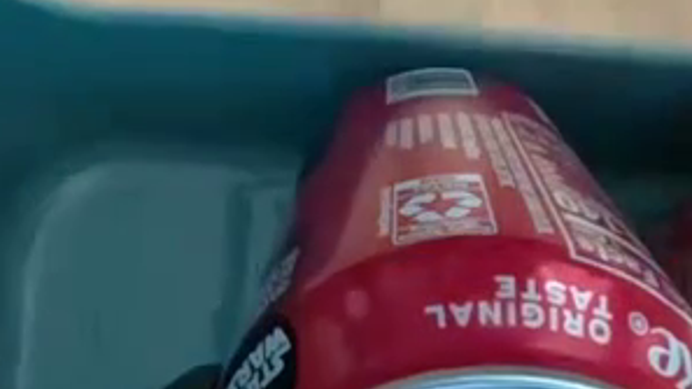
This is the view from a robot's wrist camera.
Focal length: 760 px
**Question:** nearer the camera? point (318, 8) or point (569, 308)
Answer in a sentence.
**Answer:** It looks like point (569, 308) is nearer.

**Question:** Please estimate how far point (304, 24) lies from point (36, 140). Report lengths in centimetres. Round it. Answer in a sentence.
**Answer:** I'd say 10 centimetres.

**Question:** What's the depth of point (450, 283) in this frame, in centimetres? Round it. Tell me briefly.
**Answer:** Roughly 8 centimetres.

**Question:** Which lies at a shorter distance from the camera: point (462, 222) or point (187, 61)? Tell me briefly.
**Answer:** Point (462, 222), by the look of it.

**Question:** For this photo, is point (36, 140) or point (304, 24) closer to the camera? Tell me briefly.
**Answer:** Should be point (304, 24).

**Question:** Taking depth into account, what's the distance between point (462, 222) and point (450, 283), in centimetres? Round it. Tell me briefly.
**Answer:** Just about 1 centimetre.

